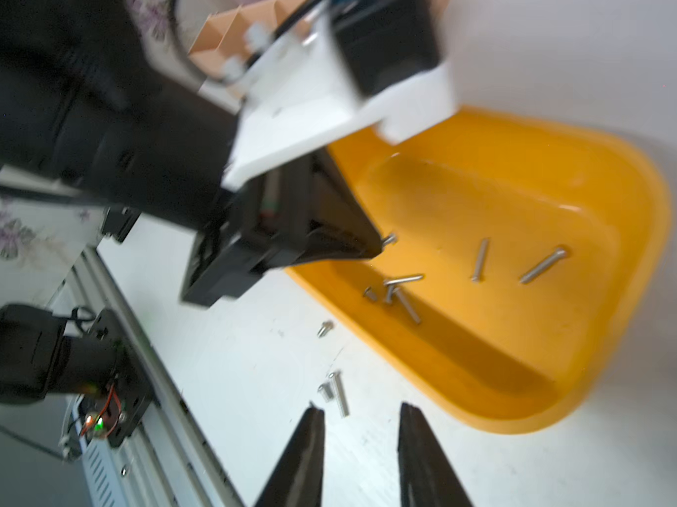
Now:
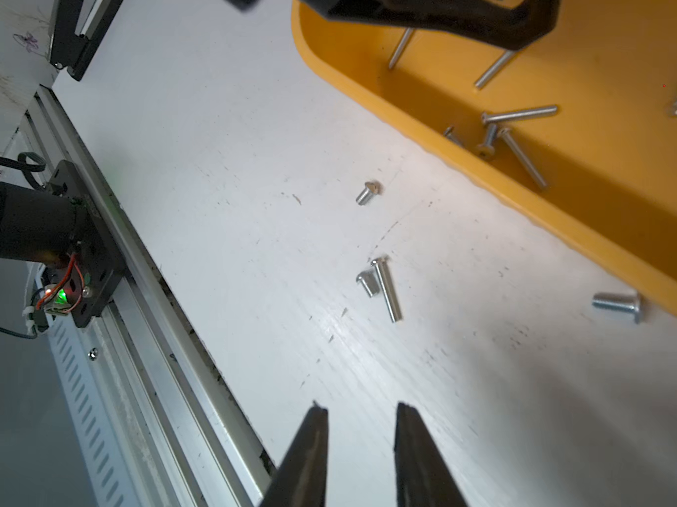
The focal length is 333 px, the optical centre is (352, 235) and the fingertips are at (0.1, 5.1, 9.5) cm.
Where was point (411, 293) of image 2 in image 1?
[354, 396]
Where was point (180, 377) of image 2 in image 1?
[196, 482]
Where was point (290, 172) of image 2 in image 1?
[276, 314]
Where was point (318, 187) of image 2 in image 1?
[294, 325]
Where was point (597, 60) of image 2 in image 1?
[439, 249]
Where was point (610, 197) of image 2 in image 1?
[450, 328]
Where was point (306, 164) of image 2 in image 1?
[286, 310]
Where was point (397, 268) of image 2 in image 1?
[346, 379]
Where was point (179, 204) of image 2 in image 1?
[197, 340]
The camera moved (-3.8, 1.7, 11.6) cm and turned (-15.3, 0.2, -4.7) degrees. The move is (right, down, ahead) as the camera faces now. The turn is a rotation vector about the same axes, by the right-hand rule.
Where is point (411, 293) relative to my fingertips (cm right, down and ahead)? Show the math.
Match in image 1: (354, 396)
Lens distortion: small
With the camera's turn undone = (354, 396) rotated by (15.3, -0.2, 4.7) degrees = (344, 296)
Parallax in x = 344 - 411 = -67 px
Pixels from centre = 344 - 352 = -8 px
Depth = (focal length * move right - pixels from centre * move ahead) / parallax = (333 * (-3.8) - (-8) * 11.6) / (-67) = (-1265.4 - (-92.8)) / (-67) = -1172.6 / (-67) = 17.5 cm
Right of the camera ≈ 3.1 cm
Down from the camera ≈ 2.9 cm
Offset = (right, down, depth) - fingertips = (3.1, 2.9, 17.5) - (0.1, 5.1, 9.5) = (3.0, -2.2, 8.0) cm
Between the fingers? no
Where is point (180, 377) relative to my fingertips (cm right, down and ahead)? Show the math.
Match in image 1: (196, 482)
Lens distortion: small, but non-square pixels can throw off triangulation
Depth by eye ≈ 23.9 cm
Right of the camera ≈ -12.4 cm
Down from the camera ≈ 9.5 cm
Offset = (right, down, depth) - fingertips = (-12.4, 9.5, 23.9) - (0.1, 5.1, 9.5) = (-12.5, 4.4, 14.4) cm
Between the fingers? no
